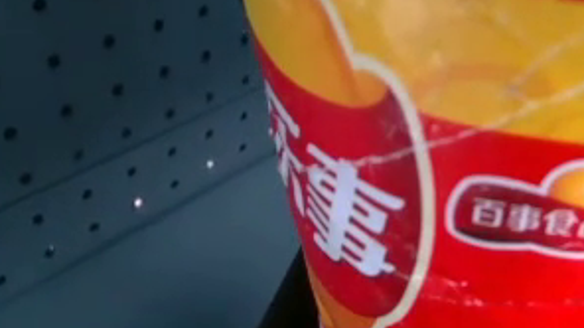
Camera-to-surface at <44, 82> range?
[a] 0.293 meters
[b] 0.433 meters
a

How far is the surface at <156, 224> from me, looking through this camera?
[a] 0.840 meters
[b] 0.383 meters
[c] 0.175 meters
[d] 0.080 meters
b

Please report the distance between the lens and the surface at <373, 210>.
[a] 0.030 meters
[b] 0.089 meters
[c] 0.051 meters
c

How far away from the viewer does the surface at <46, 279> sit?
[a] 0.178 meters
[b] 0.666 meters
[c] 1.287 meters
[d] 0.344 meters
d

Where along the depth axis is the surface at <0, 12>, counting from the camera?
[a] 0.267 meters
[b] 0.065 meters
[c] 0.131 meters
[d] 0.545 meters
a

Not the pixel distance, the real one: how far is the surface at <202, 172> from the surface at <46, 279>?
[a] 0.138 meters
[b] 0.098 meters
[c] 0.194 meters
b

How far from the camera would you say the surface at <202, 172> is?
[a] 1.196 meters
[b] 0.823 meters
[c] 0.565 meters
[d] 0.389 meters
d

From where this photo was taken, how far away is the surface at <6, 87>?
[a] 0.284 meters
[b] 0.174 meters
a

